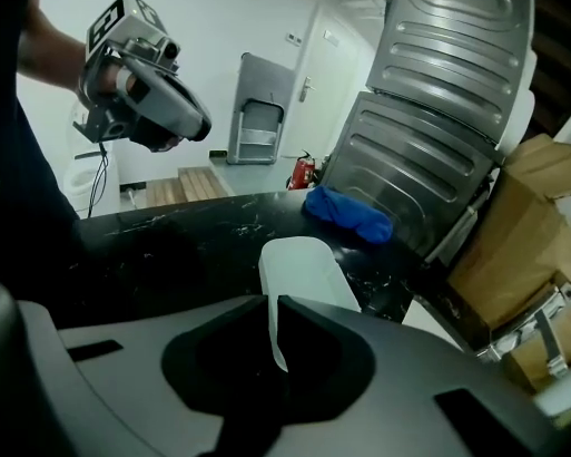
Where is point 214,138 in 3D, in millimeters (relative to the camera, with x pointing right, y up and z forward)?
(-798, 998, 1637)

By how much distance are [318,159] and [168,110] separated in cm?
319.6

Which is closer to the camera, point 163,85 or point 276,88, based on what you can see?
point 163,85

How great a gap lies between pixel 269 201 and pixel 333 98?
2.906m

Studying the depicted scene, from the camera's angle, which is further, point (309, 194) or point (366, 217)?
point (309, 194)

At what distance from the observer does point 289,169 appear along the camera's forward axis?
211.2 cm

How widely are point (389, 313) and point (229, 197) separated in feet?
0.881

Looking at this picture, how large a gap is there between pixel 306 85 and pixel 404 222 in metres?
2.289

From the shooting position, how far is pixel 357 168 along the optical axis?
598 mm

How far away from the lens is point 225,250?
0.585 ft

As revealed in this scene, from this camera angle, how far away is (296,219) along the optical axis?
0.261 metres

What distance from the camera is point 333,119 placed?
2.520 meters

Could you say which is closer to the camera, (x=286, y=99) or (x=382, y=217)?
(x=382, y=217)

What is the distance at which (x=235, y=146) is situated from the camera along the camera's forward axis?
1.615m

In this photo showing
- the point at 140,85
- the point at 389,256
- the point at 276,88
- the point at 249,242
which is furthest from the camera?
the point at 276,88

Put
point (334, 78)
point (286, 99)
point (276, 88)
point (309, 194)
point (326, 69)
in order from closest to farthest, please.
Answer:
point (309, 194) → point (276, 88) → point (286, 99) → point (326, 69) → point (334, 78)

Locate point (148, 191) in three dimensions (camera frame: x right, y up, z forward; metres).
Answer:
(-1.330, 0.340, 1.327)

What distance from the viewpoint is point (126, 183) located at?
51.18 inches

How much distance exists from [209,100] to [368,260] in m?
1.936

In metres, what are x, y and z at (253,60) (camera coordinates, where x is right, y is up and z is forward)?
(-0.286, 1.550, 1.116)

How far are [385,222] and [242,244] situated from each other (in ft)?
0.785

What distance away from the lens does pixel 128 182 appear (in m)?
1.312

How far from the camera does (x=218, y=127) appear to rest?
5.182 feet
